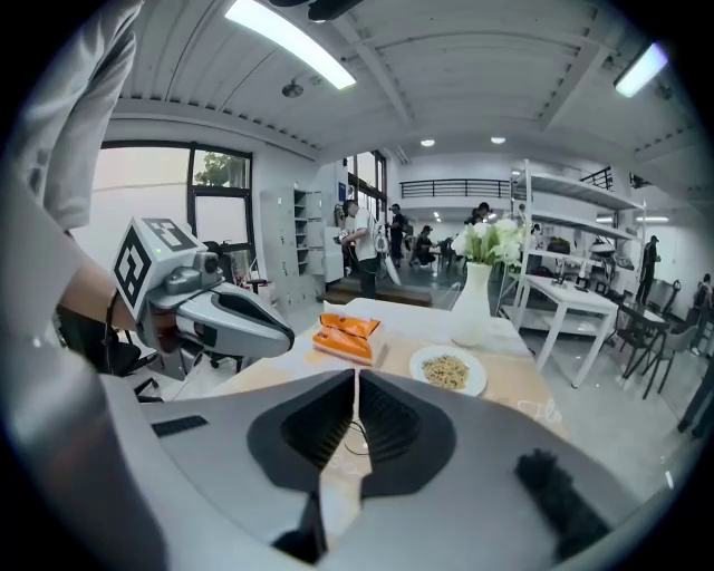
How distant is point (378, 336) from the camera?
1.158 feet

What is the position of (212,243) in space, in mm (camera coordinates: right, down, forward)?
(-1409, -410, 1266)

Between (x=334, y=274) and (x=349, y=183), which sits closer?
(x=334, y=274)

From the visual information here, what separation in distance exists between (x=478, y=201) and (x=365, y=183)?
3.149m

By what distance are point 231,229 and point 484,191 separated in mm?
5724

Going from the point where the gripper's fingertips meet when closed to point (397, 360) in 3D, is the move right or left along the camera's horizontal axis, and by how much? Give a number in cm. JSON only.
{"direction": "right", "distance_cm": 8.7}

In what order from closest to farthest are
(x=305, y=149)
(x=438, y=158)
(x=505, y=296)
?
(x=505, y=296)
(x=305, y=149)
(x=438, y=158)

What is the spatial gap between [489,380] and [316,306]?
263.0cm

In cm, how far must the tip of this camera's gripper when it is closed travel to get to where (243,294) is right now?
14.7

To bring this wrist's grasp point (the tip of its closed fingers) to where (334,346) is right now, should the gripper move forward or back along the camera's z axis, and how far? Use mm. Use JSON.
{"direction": "forward", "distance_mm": 250}

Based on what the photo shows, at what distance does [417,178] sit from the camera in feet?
13.427

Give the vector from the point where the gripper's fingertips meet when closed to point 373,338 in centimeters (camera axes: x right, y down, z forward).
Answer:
(3.3, 5.2, 22.4)

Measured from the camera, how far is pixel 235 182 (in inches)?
77.09

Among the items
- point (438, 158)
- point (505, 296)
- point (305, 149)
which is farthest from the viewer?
point (438, 158)

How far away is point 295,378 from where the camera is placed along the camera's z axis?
0.292 m

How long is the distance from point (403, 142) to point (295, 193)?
1.863m

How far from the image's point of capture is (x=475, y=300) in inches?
13.38

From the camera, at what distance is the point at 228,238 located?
6.738ft

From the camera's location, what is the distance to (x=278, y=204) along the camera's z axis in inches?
78.19

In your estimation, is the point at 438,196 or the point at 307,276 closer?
the point at 307,276

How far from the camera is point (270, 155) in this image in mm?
2088

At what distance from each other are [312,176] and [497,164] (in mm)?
4719

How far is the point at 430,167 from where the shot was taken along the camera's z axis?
387.3 centimetres

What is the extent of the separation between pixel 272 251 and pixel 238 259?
0.640 m

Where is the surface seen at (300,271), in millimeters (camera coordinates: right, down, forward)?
(-978, -247, 2642)

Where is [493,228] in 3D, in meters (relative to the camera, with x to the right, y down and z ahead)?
(0.271, -0.120, 0.279)

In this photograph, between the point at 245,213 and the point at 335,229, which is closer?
the point at 245,213
